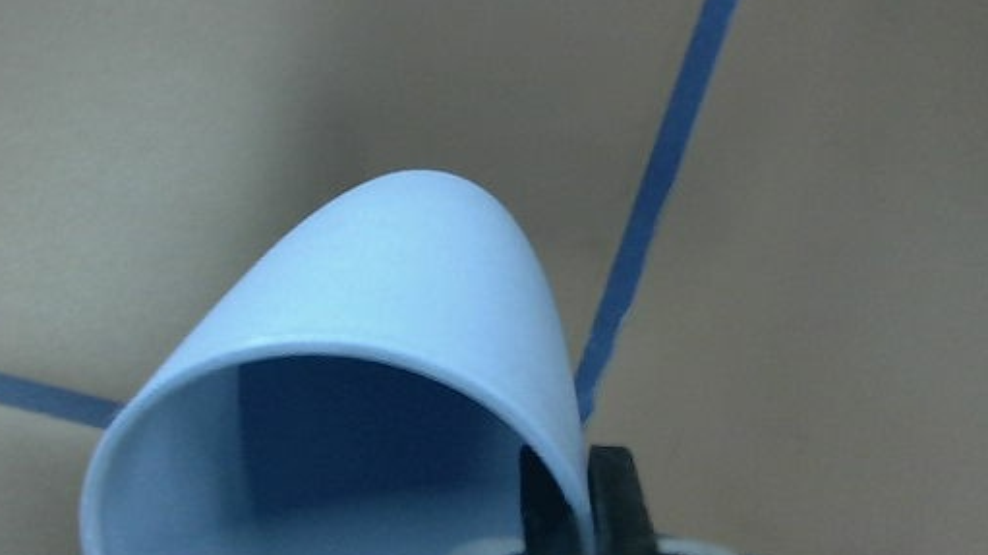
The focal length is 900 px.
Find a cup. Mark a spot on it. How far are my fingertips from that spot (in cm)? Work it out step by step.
Where the fingertips would meet: pixel (573, 505), depth ≈ 16.0 cm
Cup: pixel (329, 436), depth ≈ 20.2 cm
Ahead = object depth - fingertip depth = 20.2 - 16.0 = 4.2 cm
Right of the fingertips ≈ -5.2 cm
Down from the fingertips ≈ -0.1 cm
Distance = sqrt(ahead^2 + right^2 + down^2) = sqrt(4.2^2 + (-5.2)^2 + (-0.1)^2) = 6.7 cm
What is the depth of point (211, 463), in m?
0.175
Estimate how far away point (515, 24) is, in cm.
26.7
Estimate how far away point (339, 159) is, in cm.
26.9
